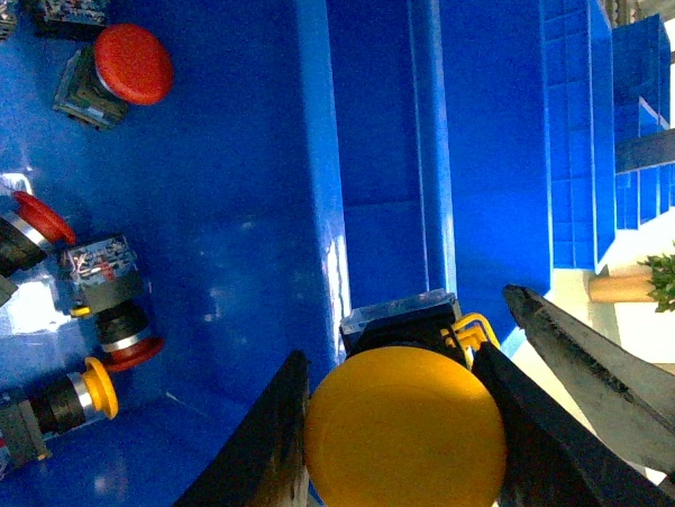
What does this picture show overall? A close-up view of a gripper working over a plastic bin with push-button parts lying in it.
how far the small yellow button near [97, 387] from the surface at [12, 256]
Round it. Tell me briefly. roughly 9 centimetres
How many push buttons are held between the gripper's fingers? Just one.
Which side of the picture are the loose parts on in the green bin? The left side, but the bin is blue.
